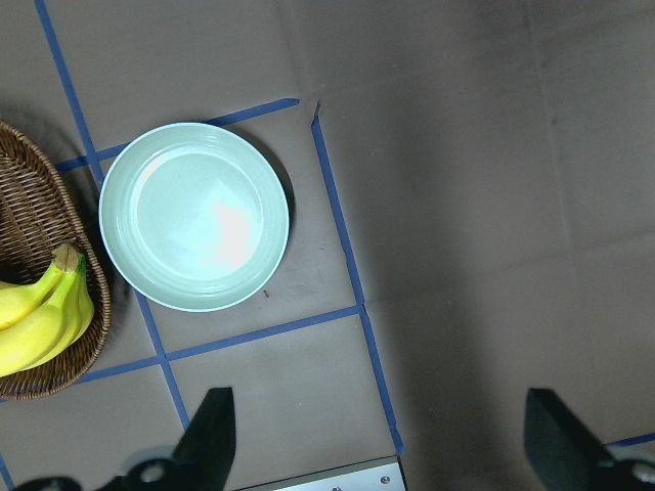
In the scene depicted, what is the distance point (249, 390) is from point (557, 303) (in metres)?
0.364

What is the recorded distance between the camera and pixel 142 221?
510 mm

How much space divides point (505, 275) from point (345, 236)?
18.3cm

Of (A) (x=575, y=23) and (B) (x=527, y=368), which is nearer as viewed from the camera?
(A) (x=575, y=23)

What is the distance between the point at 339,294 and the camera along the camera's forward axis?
529 millimetres

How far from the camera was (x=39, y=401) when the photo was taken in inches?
21.66

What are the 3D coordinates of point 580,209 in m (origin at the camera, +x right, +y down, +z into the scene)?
(0.272, -0.041, 0.515)

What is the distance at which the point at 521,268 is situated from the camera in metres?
0.526

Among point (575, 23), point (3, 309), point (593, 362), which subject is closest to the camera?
point (3, 309)

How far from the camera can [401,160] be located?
19.83 inches

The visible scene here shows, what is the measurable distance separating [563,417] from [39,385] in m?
0.559

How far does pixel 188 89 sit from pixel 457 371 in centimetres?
42.7

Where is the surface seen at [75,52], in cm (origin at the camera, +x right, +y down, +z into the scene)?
(-26.1, -19.9, 48.3)

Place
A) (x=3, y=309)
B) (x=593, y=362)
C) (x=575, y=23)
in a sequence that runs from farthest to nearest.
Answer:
(x=593, y=362) > (x=575, y=23) > (x=3, y=309)

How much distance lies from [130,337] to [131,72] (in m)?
0.287

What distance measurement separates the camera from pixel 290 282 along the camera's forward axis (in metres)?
0.527

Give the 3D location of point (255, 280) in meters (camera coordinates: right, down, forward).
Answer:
(-0.081, 0.036, 0.510)

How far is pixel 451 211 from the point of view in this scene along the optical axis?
51.4 cm

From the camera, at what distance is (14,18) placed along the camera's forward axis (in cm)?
47.8

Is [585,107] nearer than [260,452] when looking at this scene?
Yes

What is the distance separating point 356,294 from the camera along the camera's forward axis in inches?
20.84

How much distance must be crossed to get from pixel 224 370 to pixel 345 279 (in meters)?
0.175

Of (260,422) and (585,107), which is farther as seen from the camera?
(260,422)
